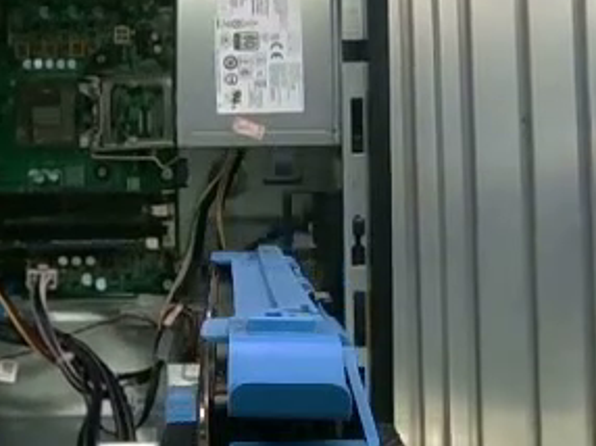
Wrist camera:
foreground pick, the point at (317,7) vs the point at (497,319):
the point at (317,7)
the blue side rail at (292,436) distance to camera:
129 millimetres
3D dist the blue side rail at (292,436) to the point at (317,7):
304 millimetres
distance the point at (163,282) to the point at (19,217):
102 millimetres
distance from camera to the point at (19,217):
525 millimetres
the point at (101,48) depth from viewpoint:
527 millimetres
the point at (497,319) to the point at (149,5) straight line:
317 millimetres
the point at (163,282) depth (from camera):
542 millimetres
